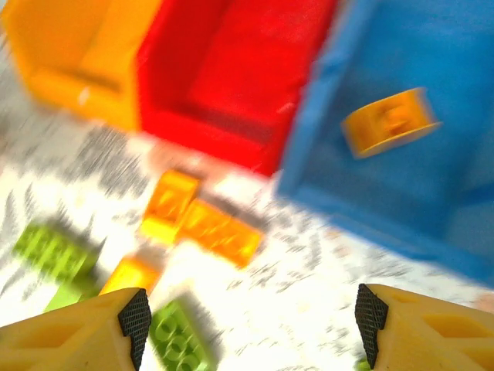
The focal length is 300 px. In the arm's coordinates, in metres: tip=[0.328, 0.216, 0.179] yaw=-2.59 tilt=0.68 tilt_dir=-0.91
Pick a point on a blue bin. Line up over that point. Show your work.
Blue bin: at (419, 199)
Spot straight below the gripper: (268, 274)
Offset right in the picture ≈ 0.129 m
Offset up in the picture ≈ 0.059 m
Picture right, in the arm's axes = (cos(yaw), sin(yaw)) = (cos(-2.59), sin(-2.59)) = (-0.852, -0.524)
Picture up, in the arm's axes = (-sin(yaw), cos(yaw)) = (0.524, -0.852)
Move = offset right × picture right + offset up × picture up = 0.129 × (-0.852, -0.524) + 0.059 × (0.524, -0.852) = (-0.079, -0.118) m
Goal = tip + move = (0.328, 0.216) + (-0.079, -0.118) = (0.249, 0.098) m
Distance to move = √((-0.079)² + (-0.118)²) = 0.142 m
Lined up already (within 0.02 m)? 0.142 ≥ 0.02, so no
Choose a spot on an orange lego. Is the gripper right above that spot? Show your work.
Orange lego: at (218, 232)
Spot straight below the gripper: (268, 274)
Offset right in the picture ≈ -0.037 m
Offset up in the picture ≈ 0.035 m
Picture right, in the arm's axes = (cos(yaw), sin(yaw)) = (cos(-2.59), sin(-2.59)) = (-0.852, -0.524)
Picture up, in the arm's axes = (-sin(yaw), cos(yaw)) = (0.524, -0.852)
Move = offset right × picture right + offset up × picture up = -0.037 × (-0.852, -0.524) + 0.035 × (0.524, -0.852) = (0.050, -0.010) m
Goal = tip + move = (0.328, 0.216) + (0.050, -0.010) = (0.378, 0.206) m
Distance to move = √(0.050² + (-0.010)²) = 0.051 m
Lined up (within 0.02 m)? 0.051 ≥ 0.02, so no
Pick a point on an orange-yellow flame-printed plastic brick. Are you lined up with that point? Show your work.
Orange-yellow flame-printed plastic brick: at (177, 188)
Spot straight below the gripper: (268, 274)
Offset right in the picture ≈ -0.072 m
Offset up in the picture ≈ 0.071 m
Picture right, in the arm's axes = (cos(yaw), sin(yaw)) = (cos(-2.59), sin(-2.59)) = (-0.852, -0.524)
Picture up, in the arm's axes = (-sin(yaw), cos(yaw)) = (0.524, -0.852)
Move = offset right × picture right + offset up × picture up = -0.072 × (-0.852, -0.524) + 0.071 × (0.524, -0.852) = (0.099, -0.023) m
Goal = tip + move = (0.328, 0.216) + (0.099, -0.023) = (0.427, 0.193) m
Distance to move = √(0.099² + (-0.023)²) = 0.102 m
Lined up (within 0.02 m)? 0.102 ≥ 0.02, so no
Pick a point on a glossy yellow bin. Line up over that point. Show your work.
Glossy yellow bin: at (74, 48)
Spot straight below the gripper: (268, 274)
Offset right in the picture ≈ -0.183 m
Offset up in the picture ≈ 0.218 m
Picture right, in the arm's axes = (cos(yaw), sin(yaw)) = (cos(-2.59), sin(-2.59)) = (-0.852, -0.524)
Picture up, in the arm's axes = (-sin(yaw), cos(yaw)) = (0.524, -0.852)
Move = offset right × picture right + offset up × picture up = -0.183 × (-0.852, -0.524) + 0.218 × (0.524, -0.852) = (0.270, -0.090) m
Goal = tip + move = (0.328, 0.216) + (0.270, -0.090) = (0.598, 0.126) m
Distance to move = √(0.270² + (-0.090)²) = 0.285 m
Lined up already (within 0.02 m)? 0.285 ≥ 0.02, so no
